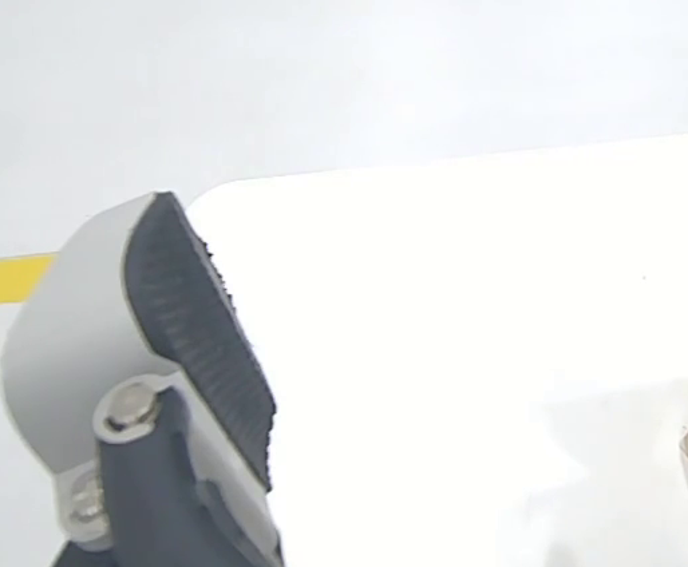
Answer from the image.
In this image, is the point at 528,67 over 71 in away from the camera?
No
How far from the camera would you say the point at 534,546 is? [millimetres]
Depth: 423 mm.
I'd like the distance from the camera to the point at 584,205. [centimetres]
Looks like 52.0 cm.
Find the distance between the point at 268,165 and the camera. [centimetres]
Approximately 141.6 cm.
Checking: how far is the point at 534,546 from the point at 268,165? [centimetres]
Looks like 111.6 cm.
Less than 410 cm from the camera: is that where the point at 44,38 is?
Yes
